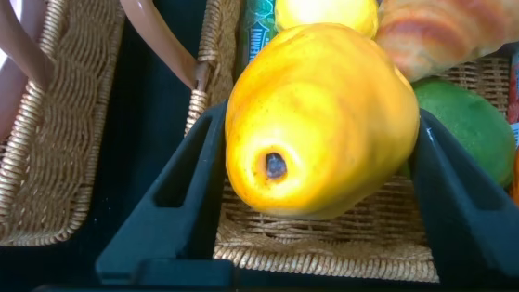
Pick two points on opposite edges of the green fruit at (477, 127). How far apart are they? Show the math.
Physical span ~ 6.3 cm
Edges: (429, 78), (513, 163)
Span in the image = sqrt((513 - 429)**2 + (163 - 78)**2) = 120 px
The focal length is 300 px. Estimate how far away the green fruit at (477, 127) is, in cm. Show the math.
Depth = focal length * physical span / span in the image = 300 * 6.3 / 120 = 15.8 cm
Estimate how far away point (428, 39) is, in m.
0.153
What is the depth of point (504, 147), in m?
0.157
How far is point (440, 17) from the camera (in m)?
0.151
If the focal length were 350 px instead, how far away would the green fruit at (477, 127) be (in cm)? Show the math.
Depth = focal length * physical span / span in the image = 350 * 6.3 / 120 = 18.4 cm
